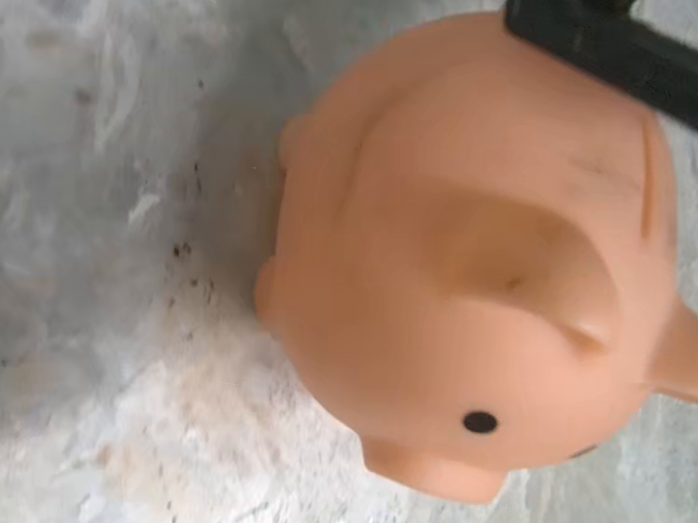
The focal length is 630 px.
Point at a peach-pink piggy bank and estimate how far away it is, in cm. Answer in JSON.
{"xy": [469, 305], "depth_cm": 12.8}
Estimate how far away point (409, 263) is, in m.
0.13
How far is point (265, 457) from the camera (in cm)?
19.9
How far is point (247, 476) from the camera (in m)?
0.20
